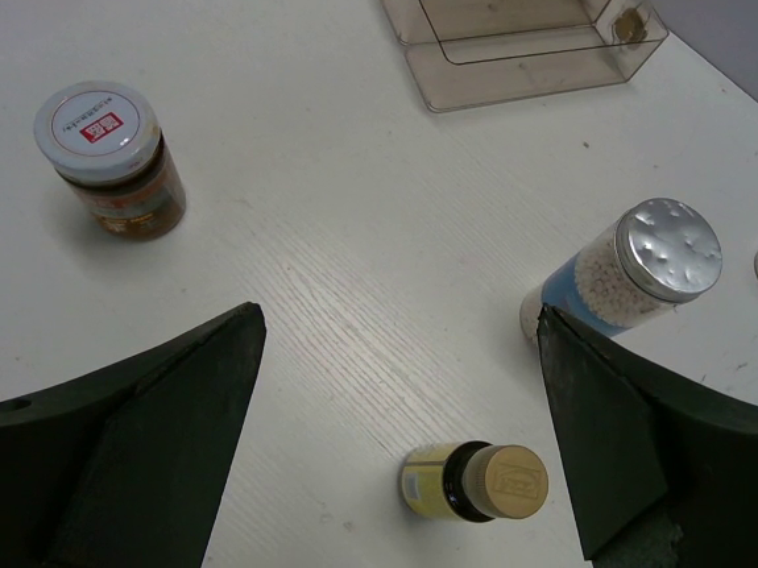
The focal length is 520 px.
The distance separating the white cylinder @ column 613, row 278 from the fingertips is 6.9 in.
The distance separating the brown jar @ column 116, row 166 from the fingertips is 8.8 in.
